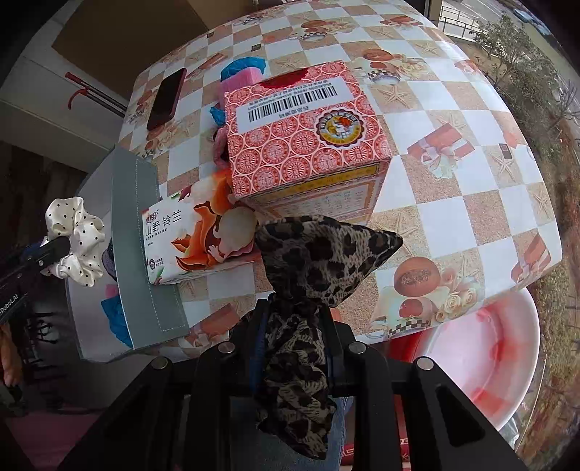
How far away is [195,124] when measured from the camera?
308 millimetres

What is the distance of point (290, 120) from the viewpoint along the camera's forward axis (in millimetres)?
98

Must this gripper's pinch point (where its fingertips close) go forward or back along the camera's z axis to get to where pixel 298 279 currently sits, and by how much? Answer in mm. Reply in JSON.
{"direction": "back", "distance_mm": 30}

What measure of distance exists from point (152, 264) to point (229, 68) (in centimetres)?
30.8

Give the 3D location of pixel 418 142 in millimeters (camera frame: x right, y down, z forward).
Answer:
(156, -131, 224)

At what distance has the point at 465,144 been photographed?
20.6 centimetres

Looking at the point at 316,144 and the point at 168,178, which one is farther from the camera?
the point at 168,178

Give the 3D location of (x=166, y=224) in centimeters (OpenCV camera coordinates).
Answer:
(-13.7, -2.6, 21.5)

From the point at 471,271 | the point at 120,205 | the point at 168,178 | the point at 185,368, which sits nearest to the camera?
the point at 185,368

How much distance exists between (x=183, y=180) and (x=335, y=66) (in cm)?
27.6

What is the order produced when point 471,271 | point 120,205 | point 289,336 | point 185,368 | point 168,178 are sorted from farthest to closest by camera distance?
point 168,178, point 120,205, point 471,271, point 289,336, point 185,368

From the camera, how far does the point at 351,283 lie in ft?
0.346

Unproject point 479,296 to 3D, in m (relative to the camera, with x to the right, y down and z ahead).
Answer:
(0.211, 0.055, 0.183)

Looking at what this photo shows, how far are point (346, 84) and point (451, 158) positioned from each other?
21.0 centimetres

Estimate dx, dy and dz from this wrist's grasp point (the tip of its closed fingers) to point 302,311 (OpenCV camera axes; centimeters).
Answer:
(0.4, -0.7, -3.0)

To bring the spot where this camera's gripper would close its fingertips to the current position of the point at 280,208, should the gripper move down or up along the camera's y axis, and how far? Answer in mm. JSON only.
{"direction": "up", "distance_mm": 59}

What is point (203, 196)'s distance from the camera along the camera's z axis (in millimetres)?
206

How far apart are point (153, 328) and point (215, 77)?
43.0 centimetres

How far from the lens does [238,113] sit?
10.7cm

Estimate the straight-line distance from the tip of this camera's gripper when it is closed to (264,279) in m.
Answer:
0.124

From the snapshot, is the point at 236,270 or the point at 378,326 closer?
the point at 378,326

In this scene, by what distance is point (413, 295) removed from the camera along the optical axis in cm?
20.4

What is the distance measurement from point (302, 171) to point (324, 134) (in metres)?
0.022

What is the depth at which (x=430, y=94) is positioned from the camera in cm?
22.1

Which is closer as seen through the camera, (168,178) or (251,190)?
(251,190)

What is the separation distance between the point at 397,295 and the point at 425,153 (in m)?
0.174

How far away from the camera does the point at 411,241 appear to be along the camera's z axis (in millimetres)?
215
